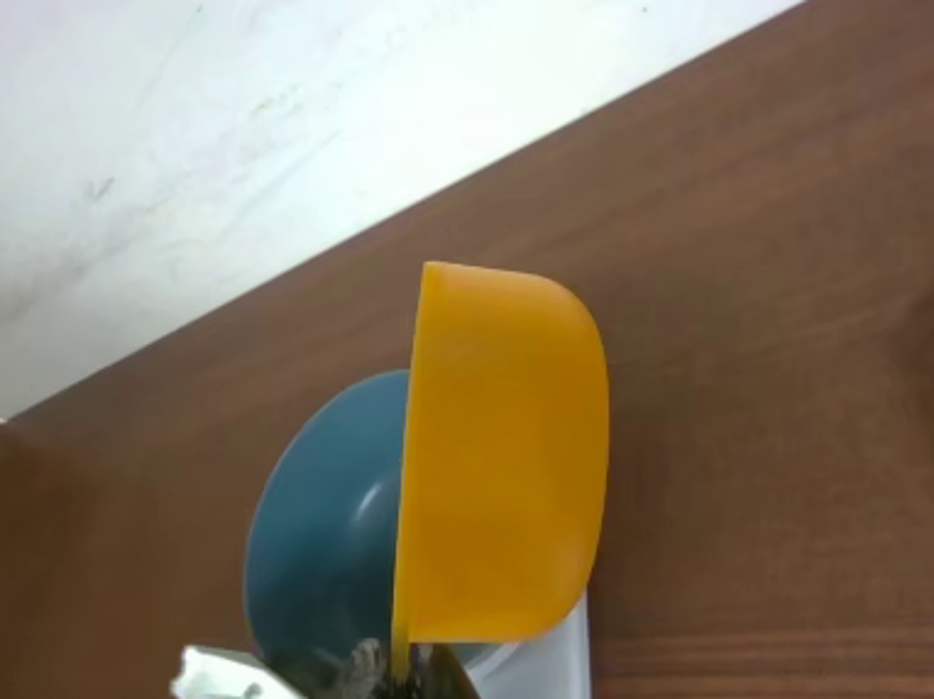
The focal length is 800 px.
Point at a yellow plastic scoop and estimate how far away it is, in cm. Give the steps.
Pixel: (473, 446)
Opposite edges: (405, 466), (604, 483)
Size in pixels = sqrt((604 - 405)^2 + (483 - 466)^2) = 200 px
Actual size: about 2.5 cm
Distance = focal length * actual size / size in pixels = 800 * 2.5 / 200 = 10.0 cm
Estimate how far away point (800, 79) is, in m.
0.473
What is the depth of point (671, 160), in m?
0.512
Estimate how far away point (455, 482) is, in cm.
9.1
